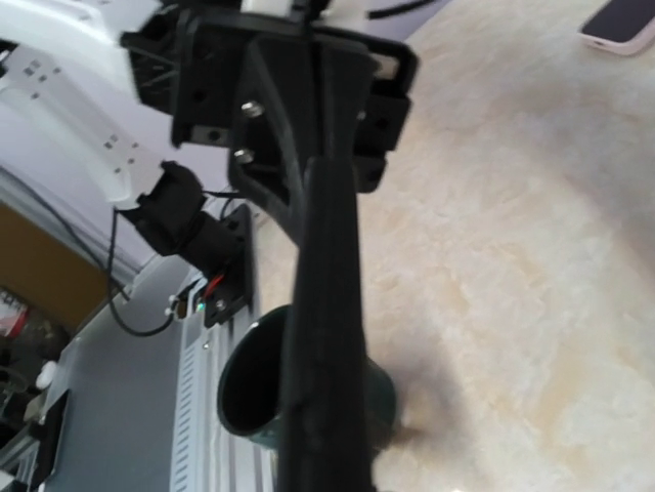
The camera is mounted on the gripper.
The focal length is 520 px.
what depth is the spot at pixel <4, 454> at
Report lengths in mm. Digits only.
786
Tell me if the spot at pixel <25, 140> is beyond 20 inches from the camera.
yes
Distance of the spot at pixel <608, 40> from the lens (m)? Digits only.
0.373
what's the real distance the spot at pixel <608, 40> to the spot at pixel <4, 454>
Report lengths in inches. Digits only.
40.5
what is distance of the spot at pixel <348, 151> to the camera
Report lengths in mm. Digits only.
164
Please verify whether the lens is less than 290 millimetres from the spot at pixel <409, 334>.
no
